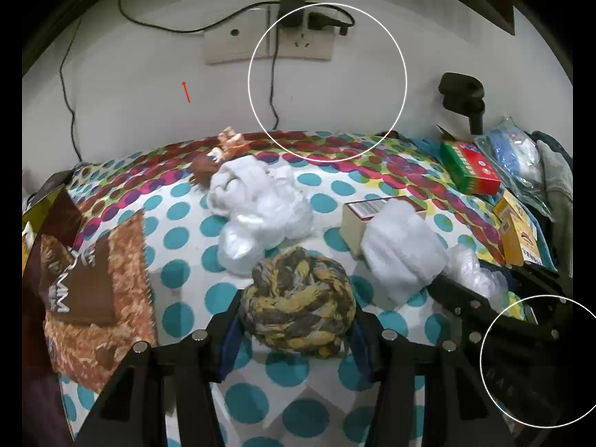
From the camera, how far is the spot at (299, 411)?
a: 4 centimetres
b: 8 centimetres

b

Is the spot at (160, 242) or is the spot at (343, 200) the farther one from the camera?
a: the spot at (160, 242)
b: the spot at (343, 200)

b

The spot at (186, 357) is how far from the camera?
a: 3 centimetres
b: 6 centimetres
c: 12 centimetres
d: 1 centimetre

b

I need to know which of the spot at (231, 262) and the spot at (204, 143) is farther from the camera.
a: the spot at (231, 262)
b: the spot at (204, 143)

b

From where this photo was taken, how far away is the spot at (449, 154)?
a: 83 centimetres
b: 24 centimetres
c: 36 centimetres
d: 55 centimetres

b

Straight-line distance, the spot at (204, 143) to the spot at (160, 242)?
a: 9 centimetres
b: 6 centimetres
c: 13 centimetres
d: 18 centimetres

d

